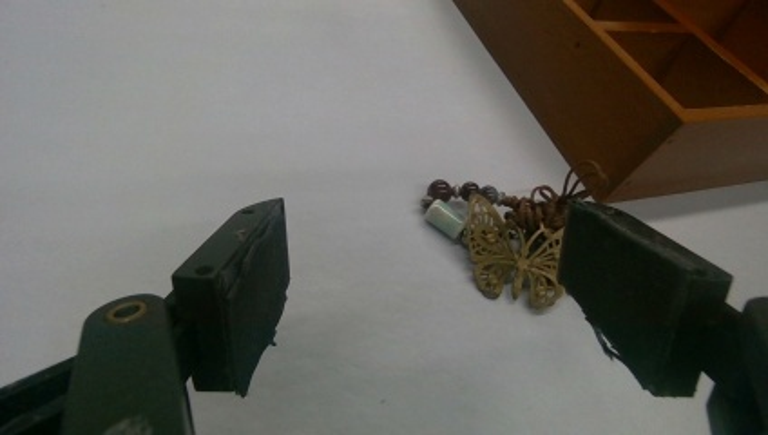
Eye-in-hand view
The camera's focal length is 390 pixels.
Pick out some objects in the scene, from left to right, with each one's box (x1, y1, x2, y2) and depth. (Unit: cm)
- butterfly pendant necklace: [422, 161, 607, 310]; 14.6 cm
- brown wooden box: [455, 0, 768, 201]; 14.8 cm

